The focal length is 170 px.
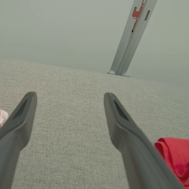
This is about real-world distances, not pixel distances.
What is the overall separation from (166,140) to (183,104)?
0.167 meters

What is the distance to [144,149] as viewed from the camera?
7.3 cm

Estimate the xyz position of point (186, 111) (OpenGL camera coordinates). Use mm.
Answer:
(176, -32, -363)

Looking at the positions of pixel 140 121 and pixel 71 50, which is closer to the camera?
pixel 140 121

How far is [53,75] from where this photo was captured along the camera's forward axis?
1.153 ft

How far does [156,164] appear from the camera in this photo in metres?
0.069

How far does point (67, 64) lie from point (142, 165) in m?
0.676

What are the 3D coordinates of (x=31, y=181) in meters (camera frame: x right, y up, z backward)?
(-0.064, -0.090, -0.167)

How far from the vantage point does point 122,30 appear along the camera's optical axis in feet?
2.187

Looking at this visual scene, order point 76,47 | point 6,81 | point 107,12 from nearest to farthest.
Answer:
point 6,81
point 107,12
point 76,47

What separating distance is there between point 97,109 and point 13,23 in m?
0.520

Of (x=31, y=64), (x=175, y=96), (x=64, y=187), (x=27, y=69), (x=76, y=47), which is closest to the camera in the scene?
(x=64, y=187)

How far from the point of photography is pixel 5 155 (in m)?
0.064

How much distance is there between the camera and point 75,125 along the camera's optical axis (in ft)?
0.804

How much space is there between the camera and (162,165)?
6.9 centimetres

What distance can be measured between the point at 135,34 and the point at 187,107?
0.401 m

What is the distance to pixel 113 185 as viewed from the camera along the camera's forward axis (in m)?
0.194

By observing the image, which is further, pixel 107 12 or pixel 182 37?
pixel 182 37

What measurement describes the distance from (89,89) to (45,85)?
0.085m

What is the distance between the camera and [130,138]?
77 mm

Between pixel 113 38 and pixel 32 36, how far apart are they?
0.320 m

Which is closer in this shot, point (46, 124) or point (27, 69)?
point (46, 124)

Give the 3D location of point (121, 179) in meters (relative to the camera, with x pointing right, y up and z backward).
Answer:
(0.029, -0.096, -0.201)
